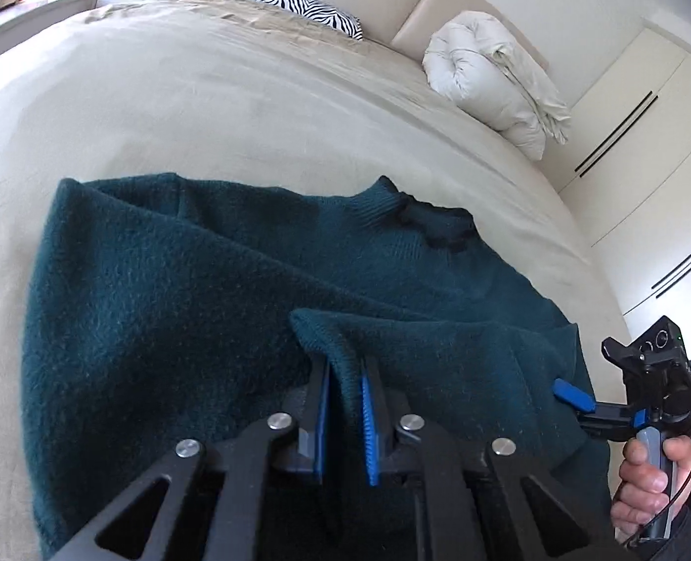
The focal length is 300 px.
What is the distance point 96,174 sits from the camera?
0.385 feet

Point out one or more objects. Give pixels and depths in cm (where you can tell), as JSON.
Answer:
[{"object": "zebra-print pillow", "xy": [293, 5]}, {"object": "dark teal knitted sweater", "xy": [184, 299], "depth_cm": 10.2}, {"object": "rolled white duvet", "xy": [491, 77], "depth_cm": 83.8}, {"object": "beige bed", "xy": [194, 92], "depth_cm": 20.5}]

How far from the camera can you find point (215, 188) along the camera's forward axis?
0.138 metres

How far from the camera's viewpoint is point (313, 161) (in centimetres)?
22.5

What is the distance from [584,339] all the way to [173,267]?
0.525 metres

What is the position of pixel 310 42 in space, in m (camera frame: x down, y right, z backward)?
(-0.558, -0.080, -0.545)

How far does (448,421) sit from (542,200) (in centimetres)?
81.6

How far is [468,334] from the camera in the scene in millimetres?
178

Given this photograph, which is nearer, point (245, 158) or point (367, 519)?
point (367, 519)

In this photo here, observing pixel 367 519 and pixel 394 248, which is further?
pixel 394 248

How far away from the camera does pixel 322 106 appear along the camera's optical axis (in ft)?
0.995

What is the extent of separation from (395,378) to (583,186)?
233.7 cm

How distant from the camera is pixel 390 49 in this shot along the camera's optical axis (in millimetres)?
1184

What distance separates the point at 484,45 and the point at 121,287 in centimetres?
130.1

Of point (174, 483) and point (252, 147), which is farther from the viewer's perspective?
point (252, 147)

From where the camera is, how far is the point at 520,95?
0.860m

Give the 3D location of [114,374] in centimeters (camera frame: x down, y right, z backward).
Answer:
(3.1, -7.6, -7.5)

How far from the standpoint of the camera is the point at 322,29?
0.792 metres
